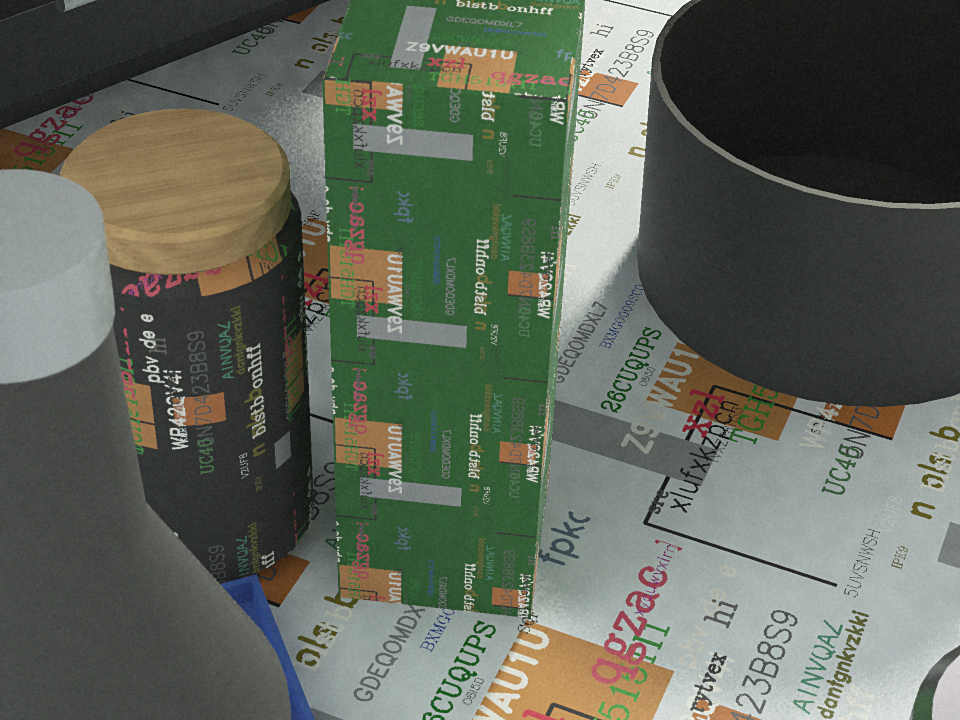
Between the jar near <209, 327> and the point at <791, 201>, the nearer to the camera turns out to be the jar near <209, 327>.
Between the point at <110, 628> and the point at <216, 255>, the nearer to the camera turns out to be the point at <110, 628>.
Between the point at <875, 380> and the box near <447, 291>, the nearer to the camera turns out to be the box near <447, 291>.
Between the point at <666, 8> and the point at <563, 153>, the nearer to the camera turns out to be the point at <563, 153>.
